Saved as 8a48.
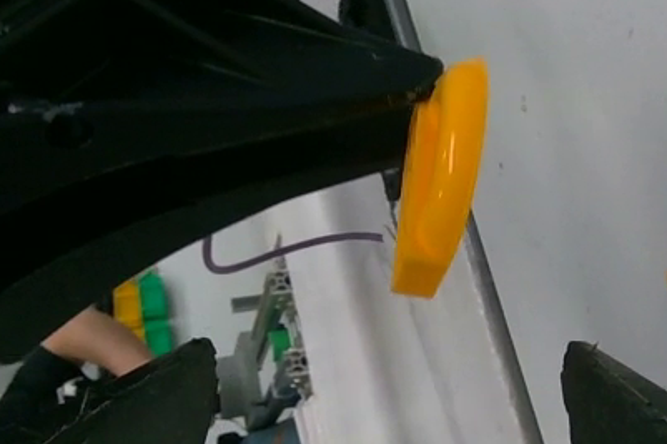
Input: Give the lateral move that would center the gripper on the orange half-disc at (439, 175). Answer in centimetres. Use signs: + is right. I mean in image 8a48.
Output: 1.1
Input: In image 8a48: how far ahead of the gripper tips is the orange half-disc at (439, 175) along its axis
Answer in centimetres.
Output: 1.8
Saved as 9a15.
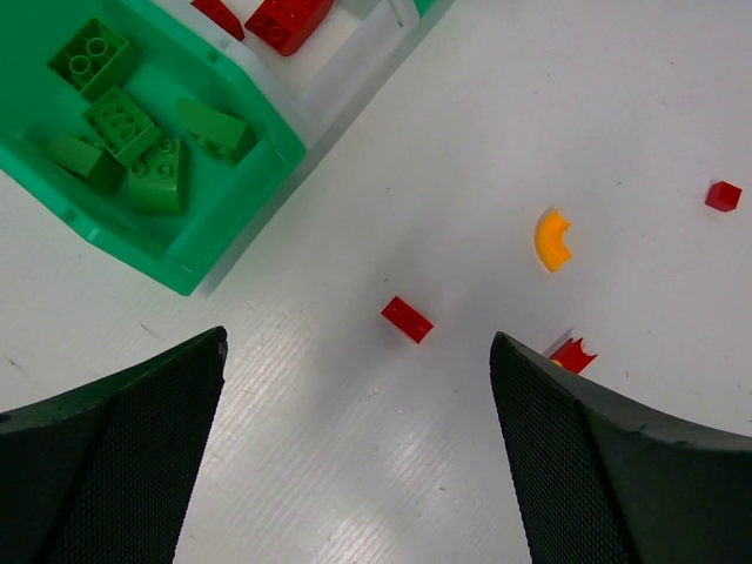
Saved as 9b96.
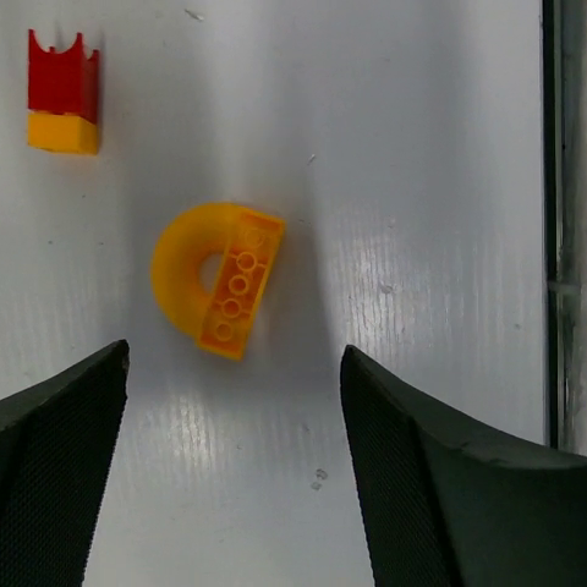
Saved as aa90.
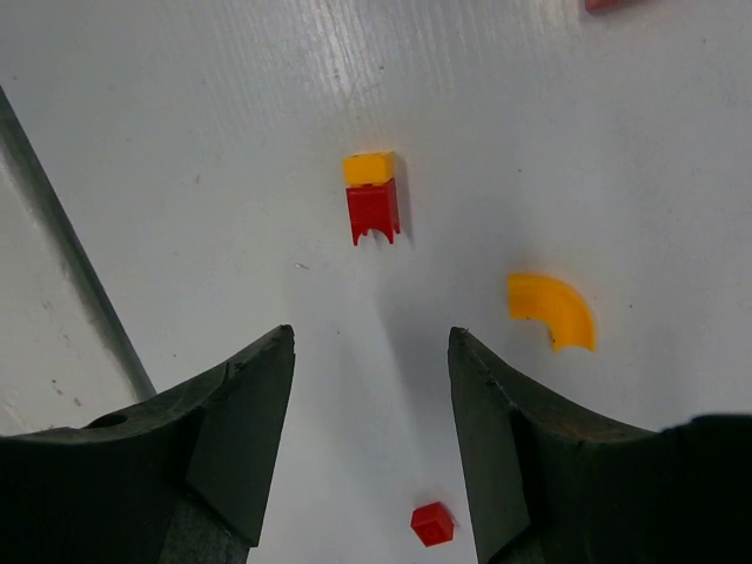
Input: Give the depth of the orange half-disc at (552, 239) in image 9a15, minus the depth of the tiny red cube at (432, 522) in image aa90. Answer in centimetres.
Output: 8.7
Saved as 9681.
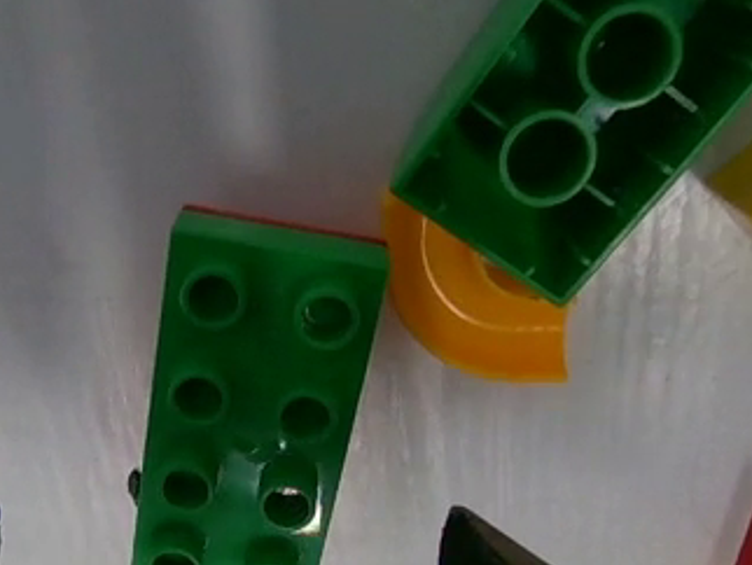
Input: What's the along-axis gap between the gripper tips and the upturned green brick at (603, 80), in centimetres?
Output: 3.1
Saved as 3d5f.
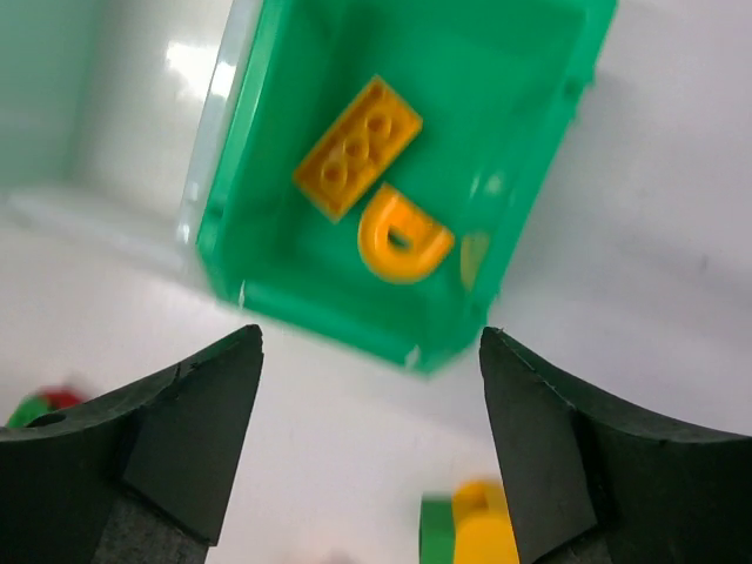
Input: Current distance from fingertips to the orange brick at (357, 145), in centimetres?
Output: 11.7
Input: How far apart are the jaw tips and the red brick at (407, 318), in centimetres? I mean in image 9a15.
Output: 15.4
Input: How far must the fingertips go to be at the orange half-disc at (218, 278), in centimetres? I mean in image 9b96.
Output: 2.5
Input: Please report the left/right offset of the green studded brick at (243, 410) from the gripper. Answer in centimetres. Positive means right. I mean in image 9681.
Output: 0.5
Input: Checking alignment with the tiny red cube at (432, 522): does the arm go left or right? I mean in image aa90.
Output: right
